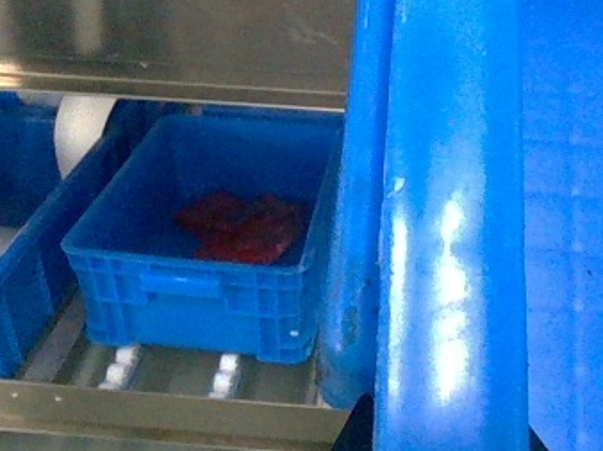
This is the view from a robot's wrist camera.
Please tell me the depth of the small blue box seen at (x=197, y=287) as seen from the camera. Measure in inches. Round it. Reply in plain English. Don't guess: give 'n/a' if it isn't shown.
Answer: Depth: 35 in.
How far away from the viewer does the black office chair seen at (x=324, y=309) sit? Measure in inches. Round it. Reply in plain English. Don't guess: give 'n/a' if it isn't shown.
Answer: n/a
